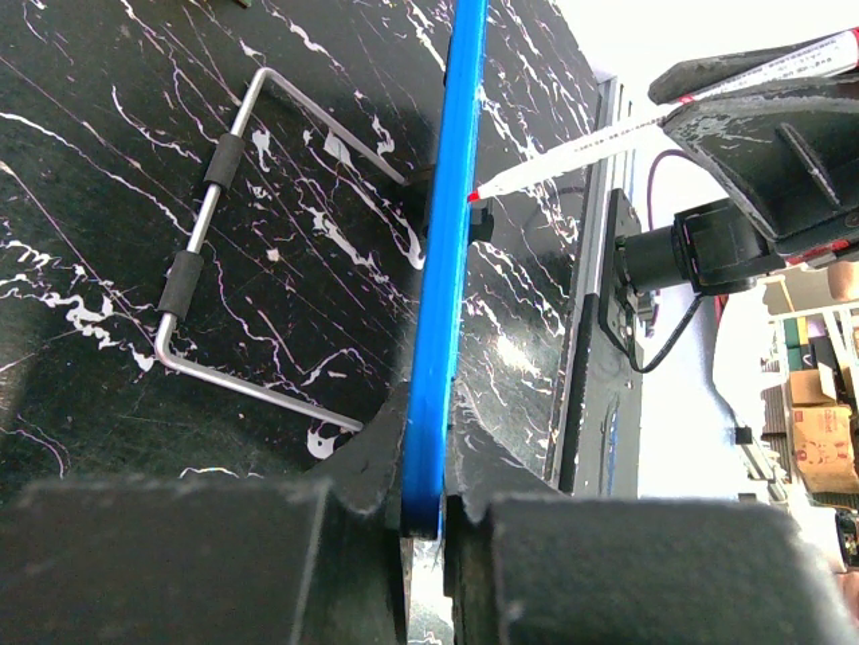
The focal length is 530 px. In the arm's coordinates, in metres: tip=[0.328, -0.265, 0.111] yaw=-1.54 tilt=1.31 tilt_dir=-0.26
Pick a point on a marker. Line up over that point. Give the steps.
Marker: pixel (830, 57)
Spot straight below the gripper: (242, 425)
Offset right in the image ≈ 0.065 m
Offset up in the image ≈ 0.101 m
Image right, in the arm's axes = (cos(yaw), sin(yaw)) = (cos(-1.54), sin(-1.54)) = (0.031, -1.000)
Image up, in the arm's axes = (-sin(yaw), cos(yaw)) = (1.000, 0.031)
Move = offset right · image right + offset up · image up = 0.065 · (0.031, -1.000) + 0.101 · (1.000, 0.031) = (0.103, -0.062) m
New position = tip + move = (0.328, -0.265) + (0.103, -0.062) = (0.431, -0.327) m
Length of the move = √(0.103² + (-0.062)²) = 0.120 m
Lined up already (within 0.02 m)? 0.120 ≥ 0.02, so no
